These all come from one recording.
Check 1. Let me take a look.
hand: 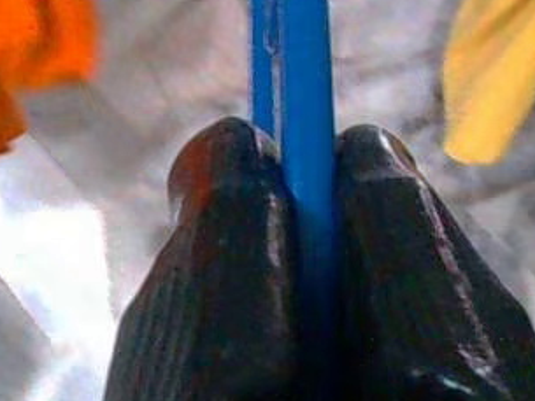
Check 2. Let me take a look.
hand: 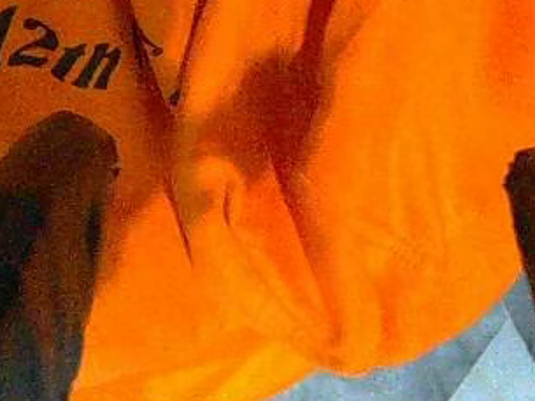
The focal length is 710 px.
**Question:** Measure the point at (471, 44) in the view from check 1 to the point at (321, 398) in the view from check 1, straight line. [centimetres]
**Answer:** About 86.9 centimeters apart.

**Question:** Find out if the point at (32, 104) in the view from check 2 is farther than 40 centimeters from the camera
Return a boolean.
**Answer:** False

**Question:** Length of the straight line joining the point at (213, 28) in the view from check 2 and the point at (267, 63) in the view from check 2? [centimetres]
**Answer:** Straight line: 1.7 centimeters.

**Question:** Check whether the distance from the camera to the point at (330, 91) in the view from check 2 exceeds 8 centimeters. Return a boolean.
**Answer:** True

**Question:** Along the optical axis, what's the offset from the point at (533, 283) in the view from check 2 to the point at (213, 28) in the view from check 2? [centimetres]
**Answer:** It's 4.6 centimeters farther away.

